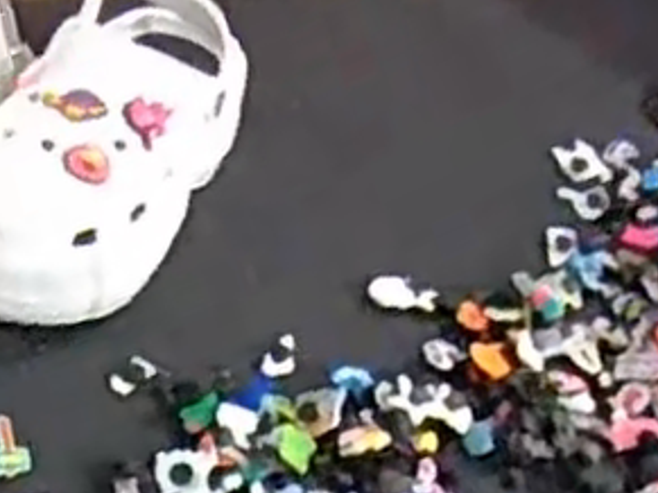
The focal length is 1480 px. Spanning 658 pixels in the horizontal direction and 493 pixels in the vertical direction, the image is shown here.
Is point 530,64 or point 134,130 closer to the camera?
point 134,130

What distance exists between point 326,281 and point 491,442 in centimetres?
13.1

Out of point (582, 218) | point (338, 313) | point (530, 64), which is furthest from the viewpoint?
point (530, 64)

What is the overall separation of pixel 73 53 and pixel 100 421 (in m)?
0.195

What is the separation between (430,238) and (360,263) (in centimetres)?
5.3

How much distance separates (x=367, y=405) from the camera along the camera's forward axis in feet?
2.460

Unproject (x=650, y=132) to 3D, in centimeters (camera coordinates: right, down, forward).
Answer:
(20.2, -7.2, 99.4)

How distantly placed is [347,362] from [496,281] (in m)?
0.116

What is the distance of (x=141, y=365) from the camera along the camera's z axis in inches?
29.46

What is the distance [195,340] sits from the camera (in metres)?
0.771

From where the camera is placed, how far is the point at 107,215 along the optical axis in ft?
2.398

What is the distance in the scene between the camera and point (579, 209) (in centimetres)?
92.1

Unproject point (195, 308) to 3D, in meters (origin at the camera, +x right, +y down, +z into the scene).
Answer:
(-0.071, 0.033, 0.785)

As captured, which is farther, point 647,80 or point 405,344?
point 647,80

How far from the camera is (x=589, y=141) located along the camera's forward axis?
97.5cm

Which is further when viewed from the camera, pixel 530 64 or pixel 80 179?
pixel 530 64

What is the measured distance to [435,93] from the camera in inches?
38.70

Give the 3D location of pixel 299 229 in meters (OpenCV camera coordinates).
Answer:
(-0.017, -0.010, 0.845)

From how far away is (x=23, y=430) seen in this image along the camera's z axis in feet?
2.287

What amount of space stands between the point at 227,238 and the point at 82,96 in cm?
12.7

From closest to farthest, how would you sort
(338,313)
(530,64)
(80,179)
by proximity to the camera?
(80,179), (338,313), (530,64)

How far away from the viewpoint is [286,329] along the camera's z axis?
789 mm
